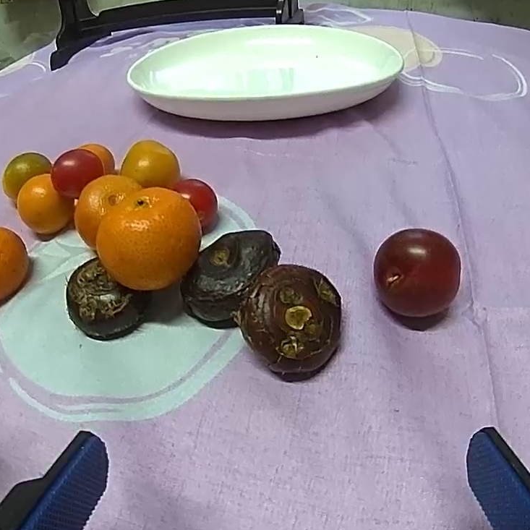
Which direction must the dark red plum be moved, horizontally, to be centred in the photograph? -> Left.
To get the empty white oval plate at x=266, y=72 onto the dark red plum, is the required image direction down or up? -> Down.
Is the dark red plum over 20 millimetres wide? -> Yes.
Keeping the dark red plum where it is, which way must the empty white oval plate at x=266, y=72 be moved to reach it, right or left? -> Right.
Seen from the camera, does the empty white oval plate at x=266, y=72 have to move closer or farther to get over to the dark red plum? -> Closer.
